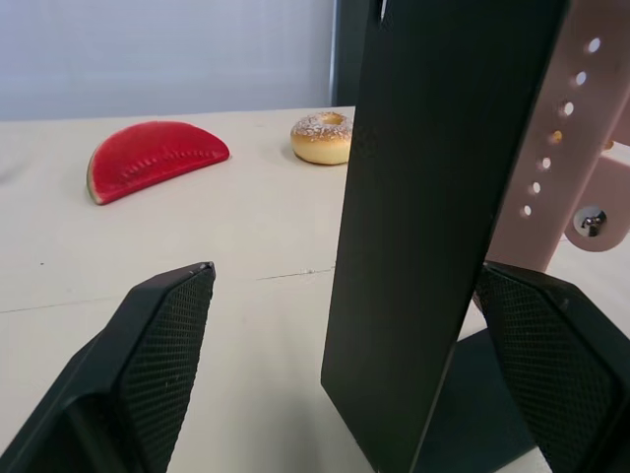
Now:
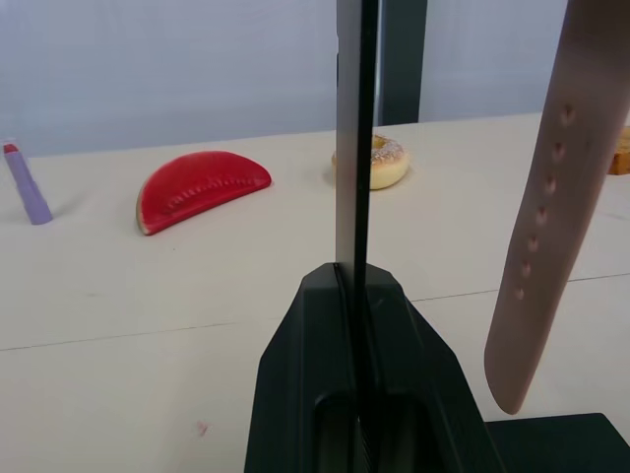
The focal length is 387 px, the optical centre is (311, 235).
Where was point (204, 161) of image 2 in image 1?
[160, 130]
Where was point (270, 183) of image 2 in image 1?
[228, 157]
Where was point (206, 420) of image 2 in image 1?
hidden
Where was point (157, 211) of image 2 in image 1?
[111, 180]
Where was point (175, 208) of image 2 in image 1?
[130, 177]
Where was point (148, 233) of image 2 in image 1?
[100, 202]
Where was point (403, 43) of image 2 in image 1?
[360, 26]
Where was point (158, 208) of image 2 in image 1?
[112, 177]
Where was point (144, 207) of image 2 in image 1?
[95, 175]
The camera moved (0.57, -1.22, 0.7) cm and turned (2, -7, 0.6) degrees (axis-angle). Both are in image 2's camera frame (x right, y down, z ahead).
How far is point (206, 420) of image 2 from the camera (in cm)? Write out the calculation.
Match in image 1: hidden, so can't triangulate
Depth ≈ 17.2 cm
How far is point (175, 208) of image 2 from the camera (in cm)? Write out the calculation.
Match in image 1: (130, 177)
Lens distortion: small
With the camera's turn undone = (130, 177) rotated by (-2, 7, -0.6) degrees = (185, 195)
Disparity in y = 195 - 208 = -13 px
Pixels from centre = 195 - 235 = -40 px
Depth = (focal length · move down - pixels from centre · move ahead) / disparity = (387 · (-1.22) - (-40) · 0.7) / (-13) = (-472.14 - (-28)) / (-13) = -444.14 / (-13) = 34.2 cm
